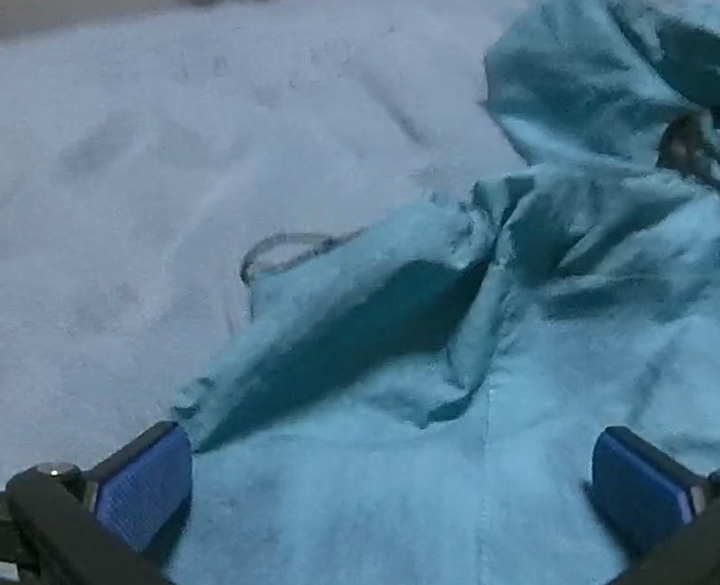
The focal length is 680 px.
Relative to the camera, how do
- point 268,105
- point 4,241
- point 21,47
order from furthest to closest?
point 21,47 > point 268,105 > point 4,241

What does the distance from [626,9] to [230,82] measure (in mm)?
330

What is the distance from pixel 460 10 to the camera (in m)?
0.696

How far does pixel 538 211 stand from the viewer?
0.715ft

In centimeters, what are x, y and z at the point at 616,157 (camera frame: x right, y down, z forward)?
(15.5, -8.1, 38.5)

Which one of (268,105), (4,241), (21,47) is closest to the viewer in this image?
(4,241)

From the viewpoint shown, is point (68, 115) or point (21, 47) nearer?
point (68, 115)

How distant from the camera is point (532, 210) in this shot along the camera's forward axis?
21.6 centimetres

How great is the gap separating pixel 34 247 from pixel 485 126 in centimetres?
30.5

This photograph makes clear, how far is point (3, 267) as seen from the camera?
1.124 feet

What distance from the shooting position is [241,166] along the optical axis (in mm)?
426

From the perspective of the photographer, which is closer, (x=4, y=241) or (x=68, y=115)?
(x=4, y=241)

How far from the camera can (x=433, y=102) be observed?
1.623 ft

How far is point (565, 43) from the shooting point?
1.364 feet

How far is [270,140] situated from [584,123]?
0.210 m

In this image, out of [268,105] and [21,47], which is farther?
[21,47]

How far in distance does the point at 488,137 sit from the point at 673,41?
5.90 inches

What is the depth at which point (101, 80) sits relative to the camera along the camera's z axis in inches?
23.37

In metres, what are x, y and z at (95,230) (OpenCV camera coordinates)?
(-0.152, -0.034, 0.368)

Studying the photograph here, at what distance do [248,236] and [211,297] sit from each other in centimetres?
5.7

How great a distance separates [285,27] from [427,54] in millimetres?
190

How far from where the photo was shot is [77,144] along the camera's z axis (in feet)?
1.547

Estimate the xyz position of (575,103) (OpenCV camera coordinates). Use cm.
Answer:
(13.8, -12.1, 41.1)
